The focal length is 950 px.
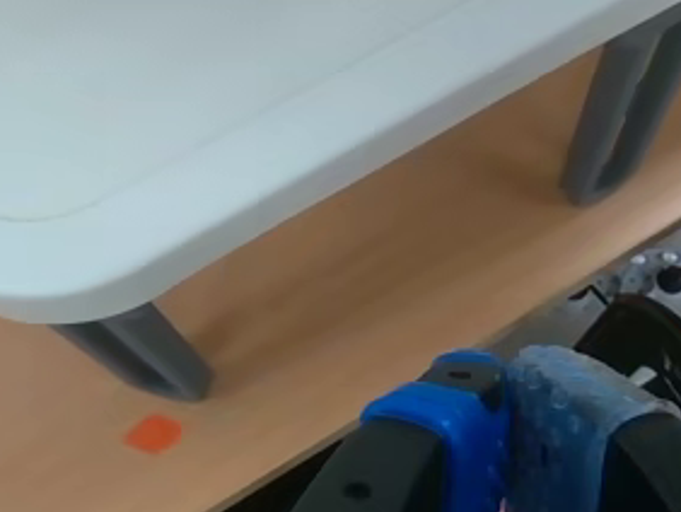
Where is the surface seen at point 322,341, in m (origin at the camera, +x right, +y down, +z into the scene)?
(-0.009, 0.045, 0.493)

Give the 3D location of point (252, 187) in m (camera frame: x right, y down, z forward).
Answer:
(-0.025, -0.019, 0.283)

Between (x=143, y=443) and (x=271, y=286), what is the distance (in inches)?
4.07

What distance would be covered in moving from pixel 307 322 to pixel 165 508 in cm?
11.8

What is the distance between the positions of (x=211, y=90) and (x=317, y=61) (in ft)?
0.107

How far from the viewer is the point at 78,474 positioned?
48.2 centimetres

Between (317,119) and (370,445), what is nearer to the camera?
(370,445)

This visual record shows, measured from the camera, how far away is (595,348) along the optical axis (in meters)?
0.510

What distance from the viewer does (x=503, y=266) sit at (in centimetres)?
49.9

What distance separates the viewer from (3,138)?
0.292 metres

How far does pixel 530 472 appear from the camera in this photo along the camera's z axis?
12.4cm

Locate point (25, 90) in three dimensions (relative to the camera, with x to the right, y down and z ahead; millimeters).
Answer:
(-93, -48, 297)

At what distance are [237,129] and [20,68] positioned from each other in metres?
0.069

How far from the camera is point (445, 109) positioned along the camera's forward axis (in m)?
0.296

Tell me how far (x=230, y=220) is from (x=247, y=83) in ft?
0.138

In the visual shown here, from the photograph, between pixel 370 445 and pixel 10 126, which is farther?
pixel 10 126

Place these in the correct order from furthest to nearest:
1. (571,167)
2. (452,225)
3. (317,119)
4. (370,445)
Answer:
1. (452,225)
2. (571,167)
3. (317,119)
4. (370,445)

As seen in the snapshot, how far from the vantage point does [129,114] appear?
0.292m

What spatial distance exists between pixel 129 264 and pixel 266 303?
8.78 inches

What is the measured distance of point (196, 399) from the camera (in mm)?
477

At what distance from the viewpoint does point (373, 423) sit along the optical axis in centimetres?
10.8

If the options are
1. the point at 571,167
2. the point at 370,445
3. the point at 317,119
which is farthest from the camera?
the point at 571,167

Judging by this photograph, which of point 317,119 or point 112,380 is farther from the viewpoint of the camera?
point 112,380
